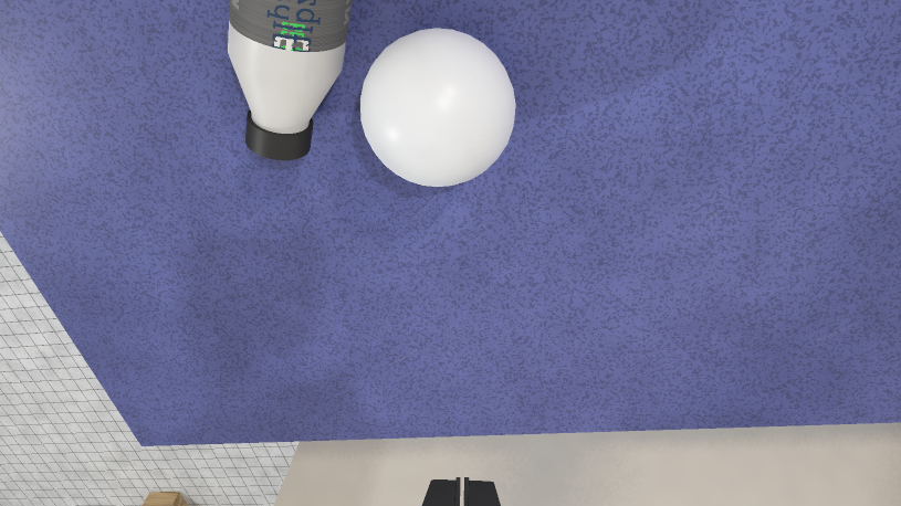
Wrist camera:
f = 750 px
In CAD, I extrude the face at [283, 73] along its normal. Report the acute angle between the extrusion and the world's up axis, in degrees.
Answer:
15 degrees
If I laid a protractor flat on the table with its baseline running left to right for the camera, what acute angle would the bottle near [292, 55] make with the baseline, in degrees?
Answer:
77 degrees
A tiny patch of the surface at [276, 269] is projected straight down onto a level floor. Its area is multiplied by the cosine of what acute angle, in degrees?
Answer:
0 degrees
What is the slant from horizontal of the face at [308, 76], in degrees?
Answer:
40 degrees
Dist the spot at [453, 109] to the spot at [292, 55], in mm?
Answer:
71 millimetres
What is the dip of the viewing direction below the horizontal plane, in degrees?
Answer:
54 degrees
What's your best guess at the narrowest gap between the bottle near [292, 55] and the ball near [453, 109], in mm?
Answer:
13 millimetres
